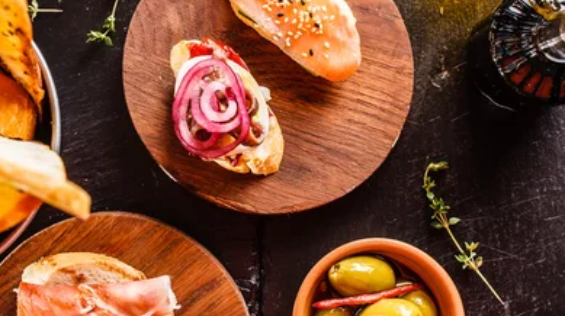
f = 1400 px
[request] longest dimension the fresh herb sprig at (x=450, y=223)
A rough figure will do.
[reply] A ruler laid along the fresh herb sprig at (x=450, y=223) would read about 4 inches.
